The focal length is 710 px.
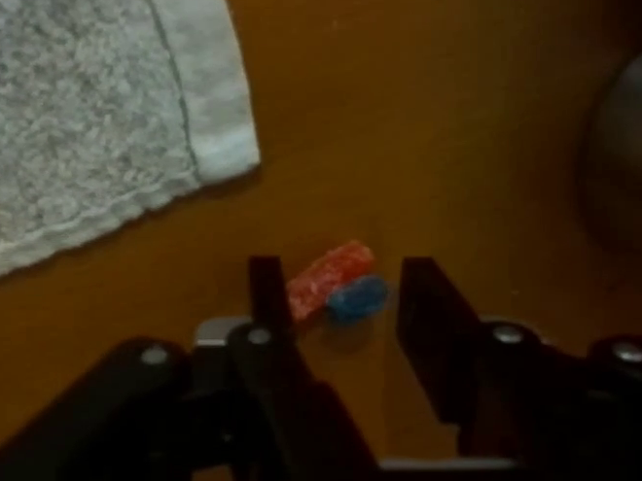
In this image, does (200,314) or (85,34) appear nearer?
(85,34)

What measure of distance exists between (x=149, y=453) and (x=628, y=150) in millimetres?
127

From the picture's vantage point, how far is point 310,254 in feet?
0.58

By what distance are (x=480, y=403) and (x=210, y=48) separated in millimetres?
86

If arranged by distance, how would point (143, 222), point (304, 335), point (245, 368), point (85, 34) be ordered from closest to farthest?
point (245, 368)
point (85, 34)
point (143, 222)
point (304, 335)

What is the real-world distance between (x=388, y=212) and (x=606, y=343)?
6.3 cm

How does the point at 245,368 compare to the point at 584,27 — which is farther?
the point at 584,27

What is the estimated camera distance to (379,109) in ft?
0.55

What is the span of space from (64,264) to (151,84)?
4.7 centimetres

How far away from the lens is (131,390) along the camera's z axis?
0.11m

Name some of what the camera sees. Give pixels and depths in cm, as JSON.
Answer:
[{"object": "table", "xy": [417, 130], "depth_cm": 17.3}]

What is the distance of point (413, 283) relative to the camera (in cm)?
16.4

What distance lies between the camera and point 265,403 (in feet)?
0.33

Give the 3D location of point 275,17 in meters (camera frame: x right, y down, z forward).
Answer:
(-0.010, -0.048, 0.151)

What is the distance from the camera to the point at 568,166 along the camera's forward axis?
0.19 m

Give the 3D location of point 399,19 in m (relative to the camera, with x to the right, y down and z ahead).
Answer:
(0.017, -0.049, 0.160)

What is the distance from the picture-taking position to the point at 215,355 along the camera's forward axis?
0.13m

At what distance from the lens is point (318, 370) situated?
193 mm
